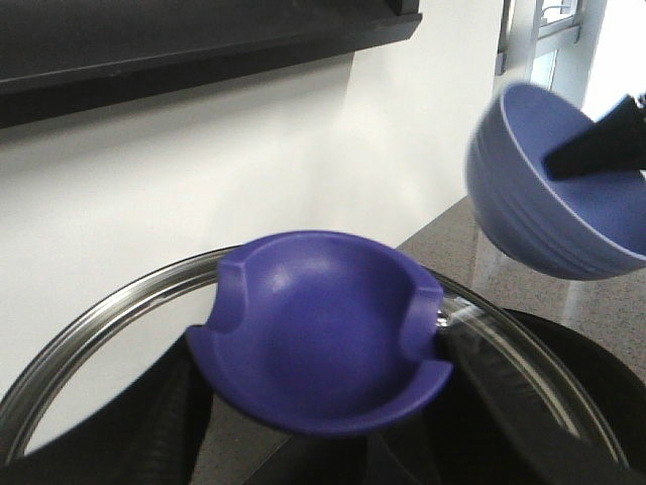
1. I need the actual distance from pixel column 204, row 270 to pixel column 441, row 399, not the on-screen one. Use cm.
12.0 centimetres
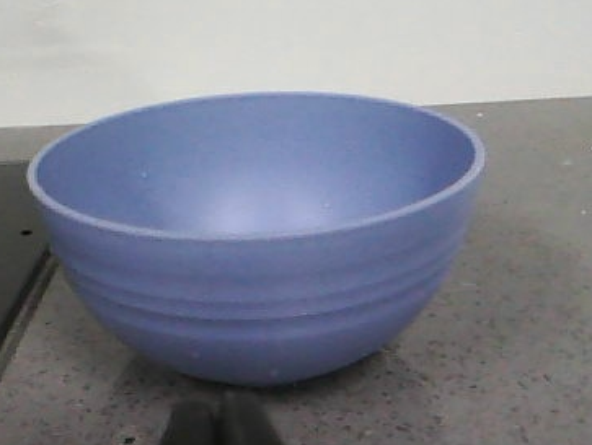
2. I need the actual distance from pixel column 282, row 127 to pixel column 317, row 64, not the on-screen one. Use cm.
25.7 centimetres
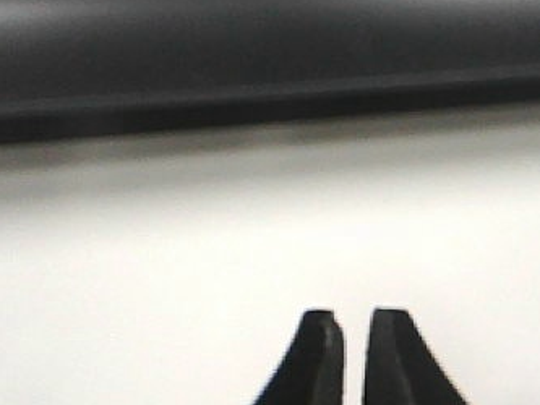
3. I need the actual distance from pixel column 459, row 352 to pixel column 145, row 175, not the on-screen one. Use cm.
25.5 centimetres
